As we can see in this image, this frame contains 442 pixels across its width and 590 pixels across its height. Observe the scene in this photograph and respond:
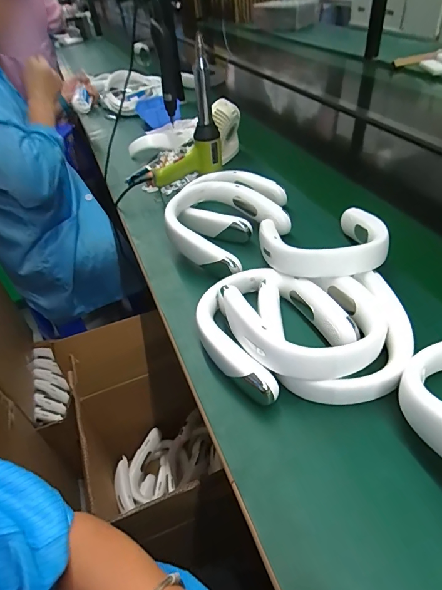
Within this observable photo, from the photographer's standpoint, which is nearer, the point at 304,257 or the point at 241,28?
the point at 304,257

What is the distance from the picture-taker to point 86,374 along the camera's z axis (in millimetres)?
920

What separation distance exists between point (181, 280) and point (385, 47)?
60.40 inches

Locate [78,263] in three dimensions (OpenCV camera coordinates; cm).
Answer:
(-41.0, -9.1, 107.5)

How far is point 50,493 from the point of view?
12.45 inches

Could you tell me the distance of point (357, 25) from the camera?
1.773 meters

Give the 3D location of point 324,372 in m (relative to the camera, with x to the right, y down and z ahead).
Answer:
(0.122, 0.091, 0.441)

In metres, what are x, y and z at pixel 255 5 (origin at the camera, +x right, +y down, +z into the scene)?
(0.172, -1.458, 1.881)

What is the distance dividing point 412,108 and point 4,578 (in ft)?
6.845

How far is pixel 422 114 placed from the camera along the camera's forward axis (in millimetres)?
1713

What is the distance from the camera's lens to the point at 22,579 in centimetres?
24.5

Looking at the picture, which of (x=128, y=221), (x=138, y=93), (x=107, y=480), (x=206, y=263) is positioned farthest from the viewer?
(x=138, y=93)

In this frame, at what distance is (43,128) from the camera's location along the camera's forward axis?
80.0 cm

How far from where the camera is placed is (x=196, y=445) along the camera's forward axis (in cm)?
108.8

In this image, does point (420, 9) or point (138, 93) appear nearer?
point (138, 93)

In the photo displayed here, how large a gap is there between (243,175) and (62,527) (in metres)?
0.691

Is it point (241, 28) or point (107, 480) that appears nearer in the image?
point (107, 480)

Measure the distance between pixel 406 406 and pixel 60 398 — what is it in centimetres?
93.9

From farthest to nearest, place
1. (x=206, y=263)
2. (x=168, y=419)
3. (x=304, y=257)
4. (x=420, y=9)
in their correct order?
(x=420, y=9), (x=168, y=419), (x=206, y=263), (x=304, y=257)

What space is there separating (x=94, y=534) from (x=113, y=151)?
918mm

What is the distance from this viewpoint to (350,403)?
458mm

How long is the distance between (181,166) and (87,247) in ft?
1.344

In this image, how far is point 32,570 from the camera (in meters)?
0.254
